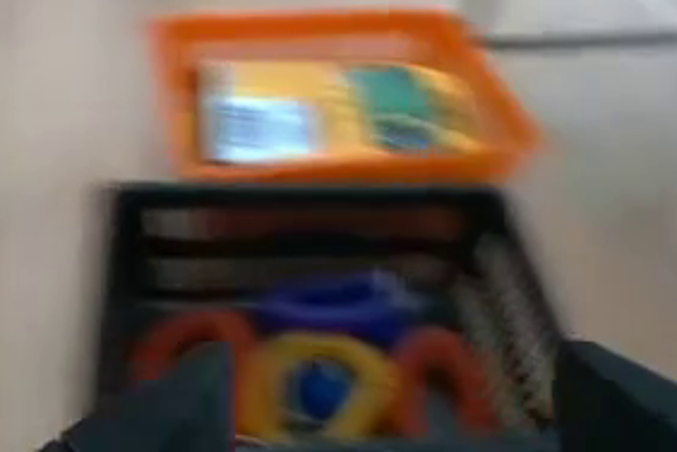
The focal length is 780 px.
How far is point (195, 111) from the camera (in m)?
0.338
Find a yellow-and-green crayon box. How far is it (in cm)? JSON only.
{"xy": [330, 109], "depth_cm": 34.5}
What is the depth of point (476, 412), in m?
0.284
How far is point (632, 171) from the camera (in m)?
0.416
